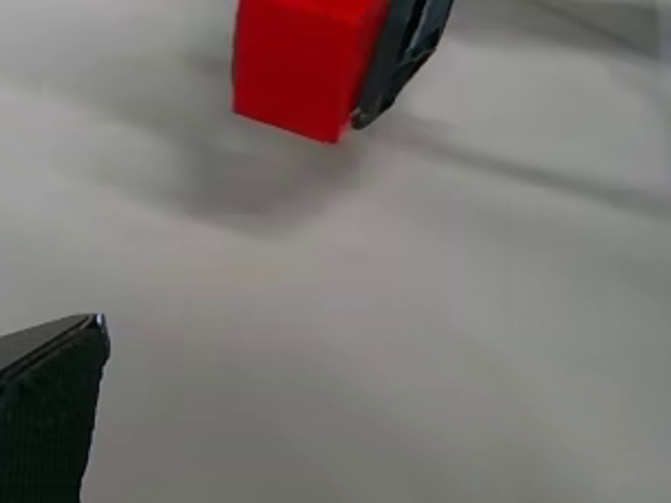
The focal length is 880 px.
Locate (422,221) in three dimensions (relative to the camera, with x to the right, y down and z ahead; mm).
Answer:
(25, -9, 251)

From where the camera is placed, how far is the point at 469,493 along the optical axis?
17.3cm

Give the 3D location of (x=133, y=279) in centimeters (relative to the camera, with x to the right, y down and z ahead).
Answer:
(-5.1, 0.7, 22.1)

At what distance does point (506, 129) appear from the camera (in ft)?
0.978

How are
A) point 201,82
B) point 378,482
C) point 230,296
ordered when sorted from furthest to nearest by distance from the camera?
point 201,82 > point 230,296 > point 378,482

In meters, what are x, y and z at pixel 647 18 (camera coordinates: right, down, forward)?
(0.139, -0.104, 0.394)

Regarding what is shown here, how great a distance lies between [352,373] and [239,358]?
2.6cm

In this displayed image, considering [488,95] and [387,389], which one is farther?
[488,95]

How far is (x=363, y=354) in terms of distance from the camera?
205 mm

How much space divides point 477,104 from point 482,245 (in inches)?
3.35

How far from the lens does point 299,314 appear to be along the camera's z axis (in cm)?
21.5

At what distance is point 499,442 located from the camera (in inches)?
7.27

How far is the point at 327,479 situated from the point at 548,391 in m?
0.058

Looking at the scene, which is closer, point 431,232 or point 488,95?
point 431,232

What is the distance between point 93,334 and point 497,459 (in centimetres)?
11.0

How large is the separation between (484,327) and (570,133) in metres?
0.113

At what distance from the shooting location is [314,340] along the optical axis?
207 millimetres

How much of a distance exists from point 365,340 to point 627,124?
15.4 centimetres

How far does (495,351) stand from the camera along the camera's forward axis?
0.684 feet

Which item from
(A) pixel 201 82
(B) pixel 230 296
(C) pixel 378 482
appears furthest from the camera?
(A) pixel 201 82

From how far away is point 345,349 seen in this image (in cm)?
20.6

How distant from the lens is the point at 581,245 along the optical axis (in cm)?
24.8
